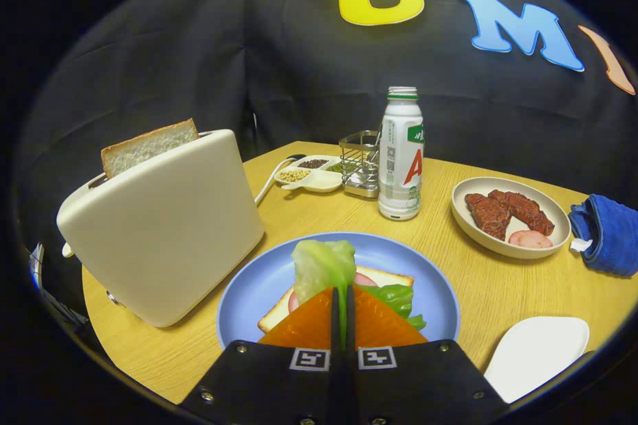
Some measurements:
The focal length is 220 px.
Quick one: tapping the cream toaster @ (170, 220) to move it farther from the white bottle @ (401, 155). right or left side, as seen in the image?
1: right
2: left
1
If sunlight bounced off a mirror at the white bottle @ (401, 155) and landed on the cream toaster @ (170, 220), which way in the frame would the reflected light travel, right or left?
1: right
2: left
2
